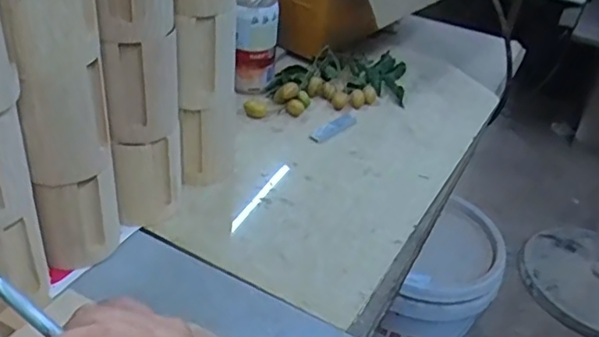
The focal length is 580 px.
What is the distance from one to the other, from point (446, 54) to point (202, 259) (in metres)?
0.617

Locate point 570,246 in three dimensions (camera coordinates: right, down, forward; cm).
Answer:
(77.6, 22.5, 166.7)

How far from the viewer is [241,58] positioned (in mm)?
797

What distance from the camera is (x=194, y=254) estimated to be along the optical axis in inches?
22.08

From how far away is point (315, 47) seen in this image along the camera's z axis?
35.11 inches

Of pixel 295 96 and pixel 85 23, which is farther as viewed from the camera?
pixel 295 96

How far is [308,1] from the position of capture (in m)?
0.863

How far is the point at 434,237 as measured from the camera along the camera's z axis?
113.0 cm

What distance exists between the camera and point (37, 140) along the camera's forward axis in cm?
44.8

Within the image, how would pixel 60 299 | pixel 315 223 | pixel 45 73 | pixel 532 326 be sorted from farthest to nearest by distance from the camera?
pixel 532 326 > pixel 315 223 > pixel 60 299 > pixel 45 73

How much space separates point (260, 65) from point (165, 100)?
0.283 meters

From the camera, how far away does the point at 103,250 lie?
54.3 centimetres

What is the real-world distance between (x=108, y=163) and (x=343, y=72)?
432mm

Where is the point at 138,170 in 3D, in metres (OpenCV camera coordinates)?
(-0.152, 0.002, 0.551)

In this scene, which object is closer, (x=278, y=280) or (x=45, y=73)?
(x=45, y=73)

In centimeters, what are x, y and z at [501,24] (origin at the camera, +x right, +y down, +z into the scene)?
(29.8, -21.2, 85.8)

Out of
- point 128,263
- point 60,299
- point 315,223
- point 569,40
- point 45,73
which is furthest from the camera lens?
point 569,40

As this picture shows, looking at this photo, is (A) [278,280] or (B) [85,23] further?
(A) [278,280]

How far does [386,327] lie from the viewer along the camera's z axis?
1067 mm

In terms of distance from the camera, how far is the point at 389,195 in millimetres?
660

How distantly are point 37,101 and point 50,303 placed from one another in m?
0.163

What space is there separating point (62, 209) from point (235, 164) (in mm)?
222

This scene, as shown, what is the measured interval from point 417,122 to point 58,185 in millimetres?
481
